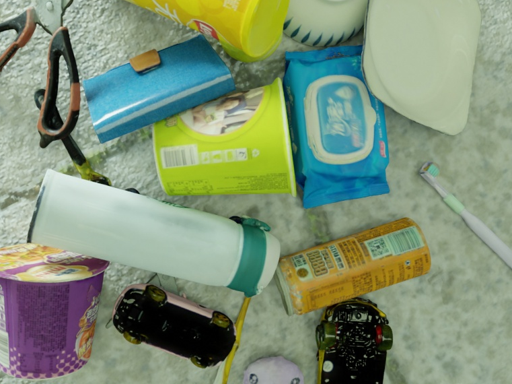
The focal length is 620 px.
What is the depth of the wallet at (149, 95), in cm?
57.9
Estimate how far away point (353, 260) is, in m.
0.572
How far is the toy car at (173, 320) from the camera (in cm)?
58.9
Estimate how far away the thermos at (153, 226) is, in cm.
56.4
